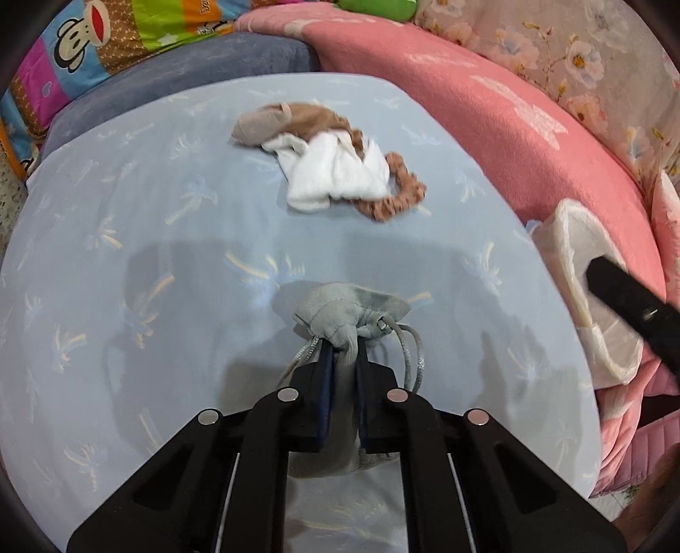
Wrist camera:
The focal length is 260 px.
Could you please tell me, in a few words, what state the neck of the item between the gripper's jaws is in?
Gathered and pinched together

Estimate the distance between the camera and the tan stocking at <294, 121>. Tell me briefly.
About 18.3 cm from the camera.

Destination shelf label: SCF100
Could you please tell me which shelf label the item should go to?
The item should go to the shelf labelled SCF100.

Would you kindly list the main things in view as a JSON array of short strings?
["grey drawstring pouch", "white cloth item", "tan fabric item", "brown scrunchie", "pale blue table cover", "pink blanket", "floral fabric", "colourful monkey-print fabric", "white bin", "black gripper"]

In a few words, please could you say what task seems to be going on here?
Picking up or handling a fabric item

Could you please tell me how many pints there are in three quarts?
There are six pints in three quarts.

